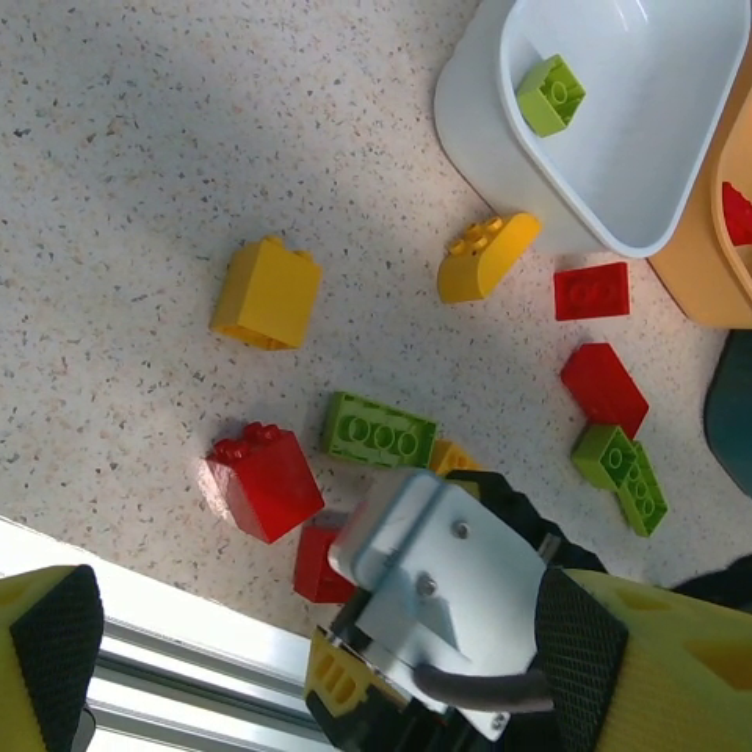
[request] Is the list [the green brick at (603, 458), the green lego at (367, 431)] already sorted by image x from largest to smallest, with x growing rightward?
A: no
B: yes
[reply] B
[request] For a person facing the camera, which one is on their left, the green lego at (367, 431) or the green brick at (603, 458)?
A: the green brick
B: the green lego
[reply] A
